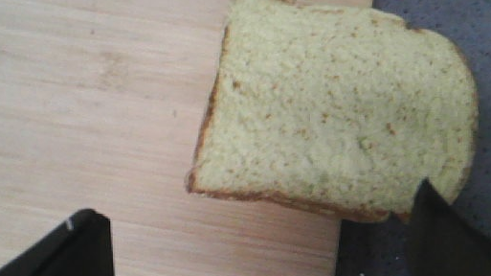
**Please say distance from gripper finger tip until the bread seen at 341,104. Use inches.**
5.8

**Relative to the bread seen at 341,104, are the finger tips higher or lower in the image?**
lower

